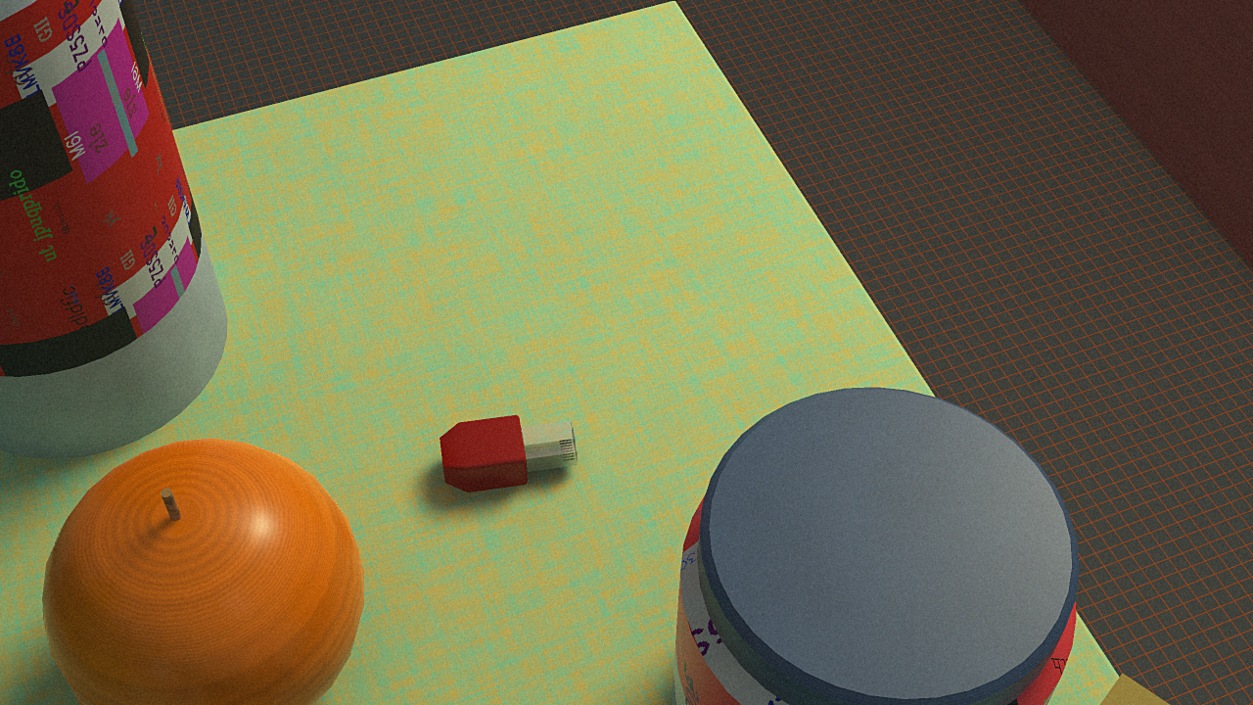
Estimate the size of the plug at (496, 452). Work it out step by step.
Real span ~ 3.8 cm
Endpoints: (443, 460), (575, 442)
Apparent span = sqrt((575 - 443)**2 + (460 - 442)**2) = 133 px
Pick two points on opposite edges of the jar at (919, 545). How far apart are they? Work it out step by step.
Real span ~ 8.5 cm
Endpoints: (683, 545), (1077, 545)
Apparent span = 1077 - 683 = 394 px
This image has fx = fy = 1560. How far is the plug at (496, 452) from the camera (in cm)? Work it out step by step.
Depth = focal length * real span / apparent span = 1560 * 3.8 / 133 = 44.6 cm
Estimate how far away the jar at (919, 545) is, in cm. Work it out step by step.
Depth = focal length * real span / apparent span = 1560 * 8.5 / 394 = 33.7 cm
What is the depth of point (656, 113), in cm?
55.3
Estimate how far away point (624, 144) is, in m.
0.543
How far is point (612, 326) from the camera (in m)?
0.492
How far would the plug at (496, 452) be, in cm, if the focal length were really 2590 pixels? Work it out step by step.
Depth = focal length * real span / apparent span = 2590 * 3.8 / 133 = 74.0 cm
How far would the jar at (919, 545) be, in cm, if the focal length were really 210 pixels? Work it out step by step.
Depth = focal length * real span / apparent span = 210 * 8.5 / 394 = 4.5 cm
